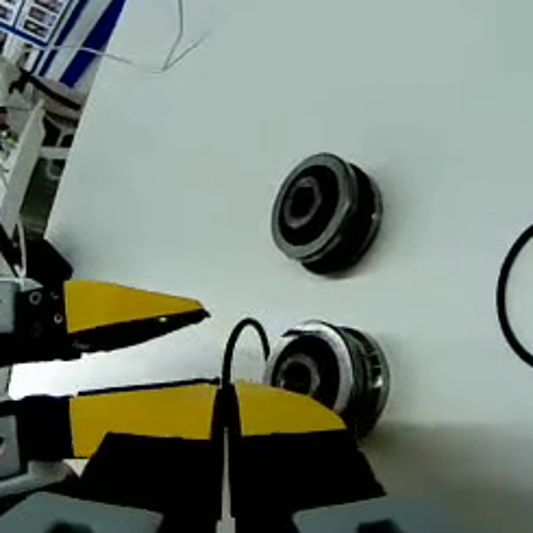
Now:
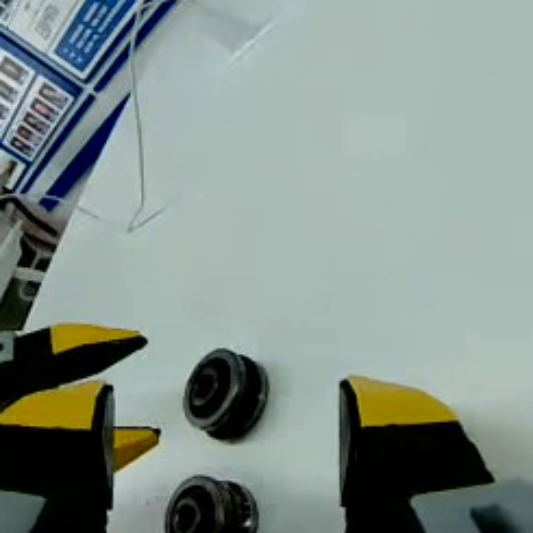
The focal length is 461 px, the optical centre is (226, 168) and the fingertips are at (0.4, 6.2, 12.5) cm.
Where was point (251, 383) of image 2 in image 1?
[364, 195]
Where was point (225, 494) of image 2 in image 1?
[349, 345]
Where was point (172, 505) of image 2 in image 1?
[275, 366]
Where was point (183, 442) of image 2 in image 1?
[277, 279]
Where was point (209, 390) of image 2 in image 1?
[310, 207]
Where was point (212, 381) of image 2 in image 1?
[312, 196]
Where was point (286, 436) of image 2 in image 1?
[417, 258]
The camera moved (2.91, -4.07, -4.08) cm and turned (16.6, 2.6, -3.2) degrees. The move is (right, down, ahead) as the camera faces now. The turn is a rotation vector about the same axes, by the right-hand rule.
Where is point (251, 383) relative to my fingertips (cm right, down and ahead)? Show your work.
Same point in image 1: (364, 195)
Lens distortion: significant, but it mostly cancels in the depth
Without the rotation = (364, 195) rotated by (-16.6, -2.6, 3.2) degrees = (344, 342)
Parallax in x = 344 − 251 = 93 px
Pixels from centre = 344 − 226 = 118 px
Depth = (focal length × move right − pixels from centre × move ahead) / parallax = (461 × 2.91 − 118 × (-4.08)) / 93 = (1341.51 − (-481.44)) / 93 = 1822.95 / 93 = 19.6 cm
Right of the camera ≈ 1.2 cm
Down from the camera ≈ 9.9 cm
From the fingertips = (right, down, depth) − fingertips = (1.2, 9.9, 19.6) − (0.4, 6.2, 12.5) = (0.8, 3.7, 7.1) cm
Is that point where the fingertips would close? no
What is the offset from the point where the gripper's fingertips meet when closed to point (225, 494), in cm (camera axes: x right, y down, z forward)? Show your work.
Same point in image 1: (349, 345)
Lens distortion: too large to triangulate
Depth ≈ 15.4 cm
Right of the camera ≈ -0.1 cm
Down from the camera ≈ 13.3 cm
From the fingertips = (right, down, depth) − fingertips = (-0.1, 13.3, 15.4) − (0.4, 6.2, 12.5) = (-0.5, 7.1, 2.9) cm
Is that point where the fingertips would close? no
